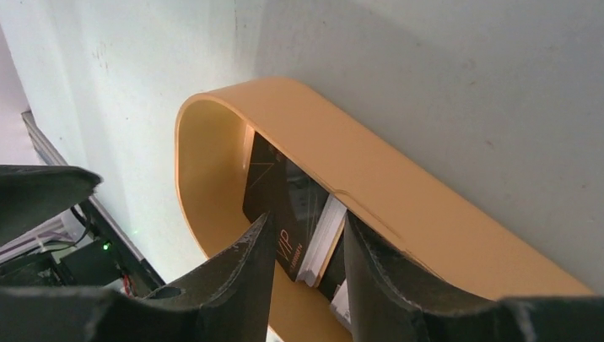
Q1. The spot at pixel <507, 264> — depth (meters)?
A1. about 0.101 metres

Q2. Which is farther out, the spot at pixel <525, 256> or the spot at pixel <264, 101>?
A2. the spot at pixel <264, 101>

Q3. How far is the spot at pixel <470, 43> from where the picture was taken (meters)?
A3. about 0.106 metres

